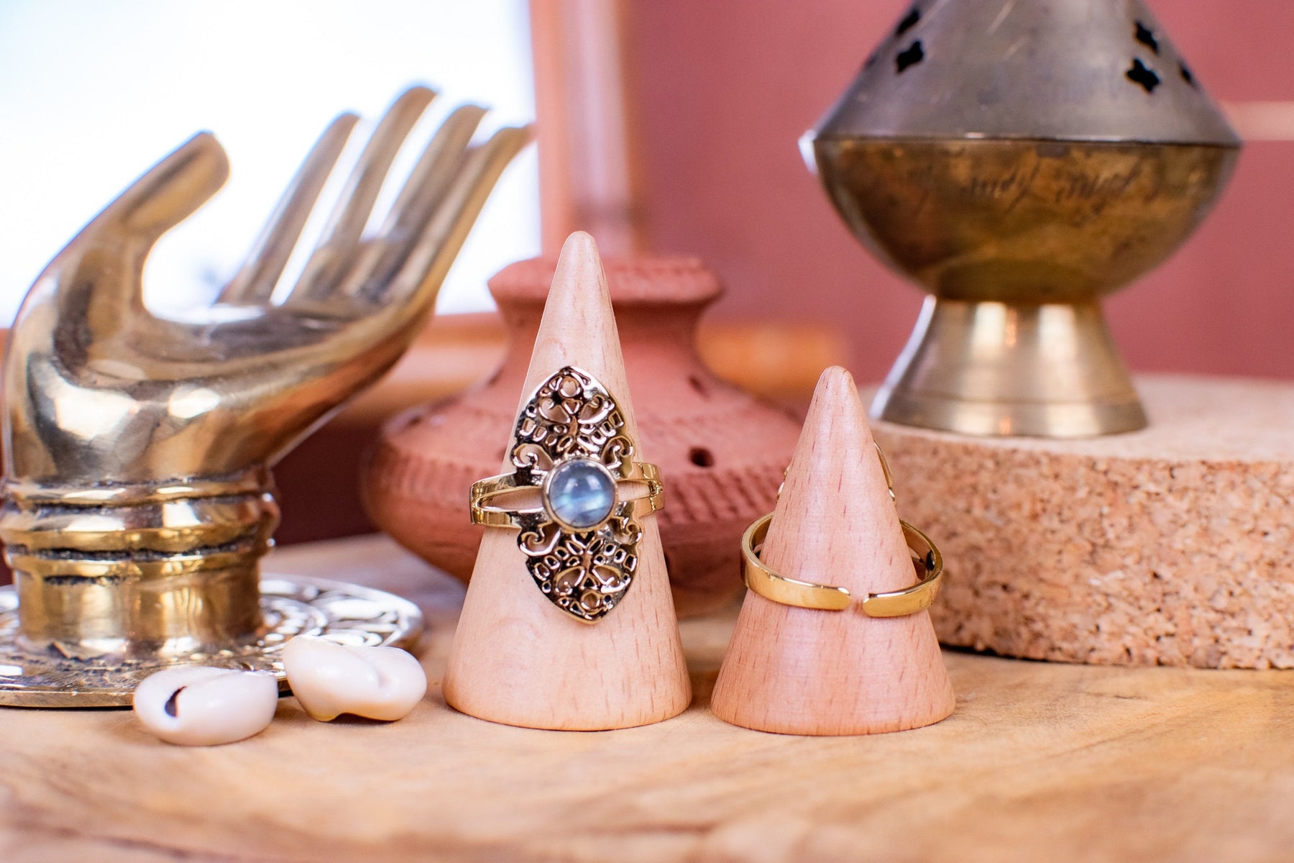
Input: Hey, how wide's the cone-shaped wooden stand at pixel [510, 602]?
Output: From the image, the width of the cone-shaped wooden stand at pixel [510, 602] is estimated at 2.4 cm.
Input: The terracotta pot: how wide?
Output: The terracotta pot is roughly 6.1 cm across.
Input: Pick the farther one: the white shell at pixel [352, 679] or the terracotta pot.
Output: Of the white shell at pixel [352, 679] and the terracotta pot, the more distant from the viewpoint is the terracotta pot.
Input: If you measured straight from the white shell at pixel [352, 679] to the cowrie shell at pixel [206, 704] with a ruler, what would you get?
Output: Between the white shell at pixel [352, 679] and the cowrie shell at pixel [206, 704], the distance is 1.8 cm.
Input: The cone-shaped wooden stand at pixel [510, 602] — how long is it?
Output: The longest visible dimension of the cone-shaped wooden stand at pixel [510, 602] is 6.1 cm.
